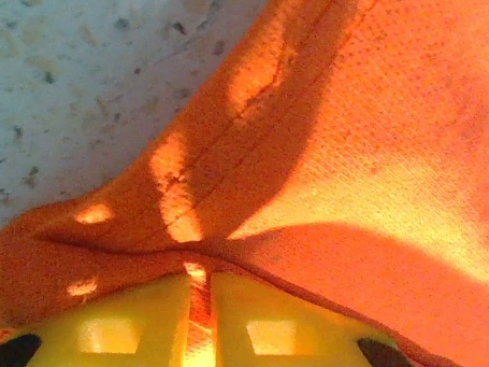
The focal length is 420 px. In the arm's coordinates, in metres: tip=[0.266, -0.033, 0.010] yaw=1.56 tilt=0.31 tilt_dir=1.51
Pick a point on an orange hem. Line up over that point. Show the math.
Orange hem: at (363, 99)
Spot straight below the gripper: (196, 294)
Gap right in the image ≈ 0.032 m
Gap up in the image ≈ 0.043 m
Image right, in the arm's axes = (cos(yaw), sin(yaw)) = (cos(1.56), sin(1.56)) = (0.011, 1.000)
Image up, in the arm's axes = (-sin(yaw), cos(yaw)) = (-1.000, 0.011)
Move = gap right * image right + gap up * image up = 0.032 * (0.011, 1.000) + 0.043 * (-1.000, 0.011) = (-0.043, 0.032) m
Goal = tip + move = (0.266, -0.033) + (-0.043, 0.032) = (0.223, -0.001) m
Length of the move = sqrt((-0.043)^2 + 0.032^2) = 0.054 m
Lined up already (within 0.02 m)? 0.054 >= 0.02, so no
